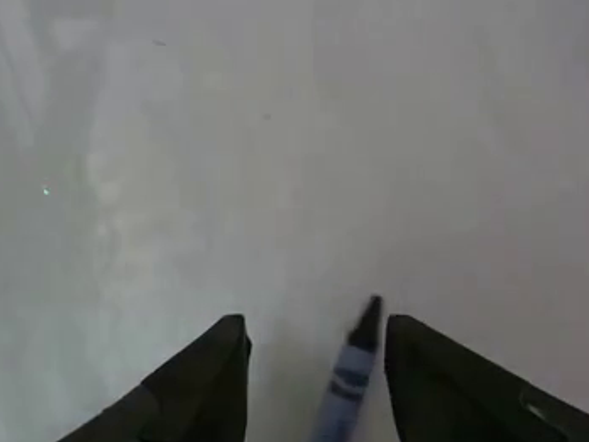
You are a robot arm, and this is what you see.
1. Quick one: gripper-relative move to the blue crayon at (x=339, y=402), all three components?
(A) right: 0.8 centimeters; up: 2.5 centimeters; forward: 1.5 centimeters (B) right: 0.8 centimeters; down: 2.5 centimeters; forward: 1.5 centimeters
B
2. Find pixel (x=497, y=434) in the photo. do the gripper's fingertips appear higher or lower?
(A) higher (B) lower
A
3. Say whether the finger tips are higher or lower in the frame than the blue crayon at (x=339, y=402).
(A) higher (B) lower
A
